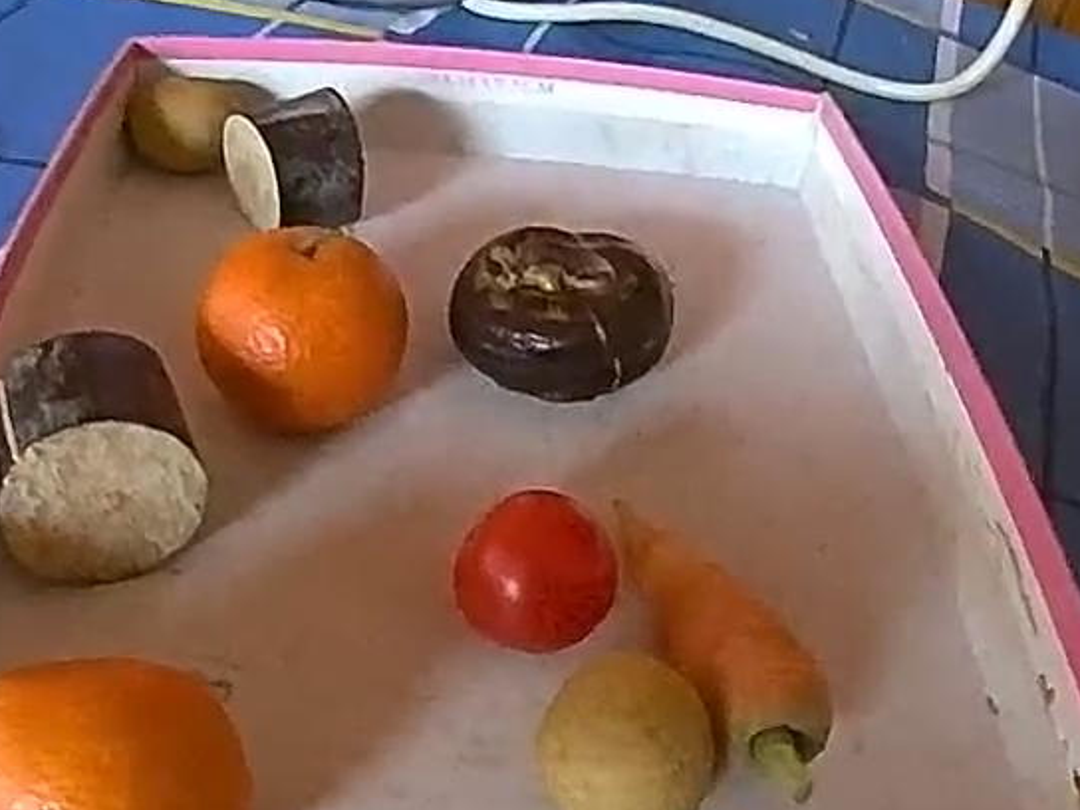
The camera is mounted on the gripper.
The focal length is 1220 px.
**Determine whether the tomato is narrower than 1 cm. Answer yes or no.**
No.

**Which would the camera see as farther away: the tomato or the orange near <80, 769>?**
The tomato.

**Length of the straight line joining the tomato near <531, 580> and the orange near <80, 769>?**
7.7 cm.

